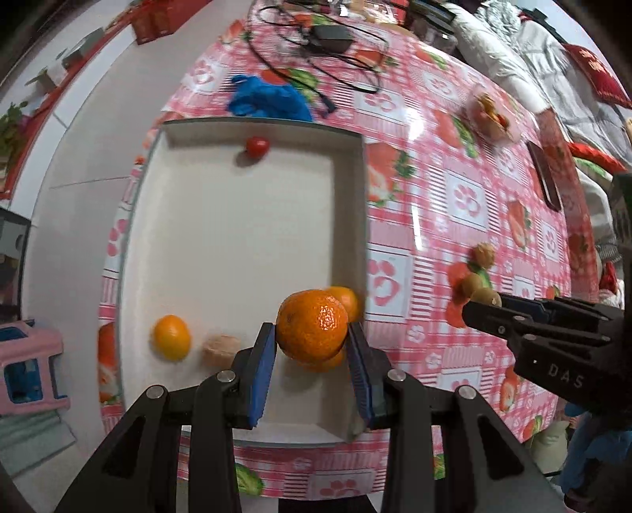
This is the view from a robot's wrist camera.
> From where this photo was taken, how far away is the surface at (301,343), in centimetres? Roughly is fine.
Approx. 11 centimetres
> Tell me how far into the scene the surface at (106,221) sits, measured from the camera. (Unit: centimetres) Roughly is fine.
Approx. 62 centimetres
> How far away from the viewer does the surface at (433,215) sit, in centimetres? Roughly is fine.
Approx. 25 centimetres
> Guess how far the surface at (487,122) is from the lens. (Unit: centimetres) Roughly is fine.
Approx. 25 centimetres
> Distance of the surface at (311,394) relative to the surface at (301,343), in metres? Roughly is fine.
Approx. 0.12 metres
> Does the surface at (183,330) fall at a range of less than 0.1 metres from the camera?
No
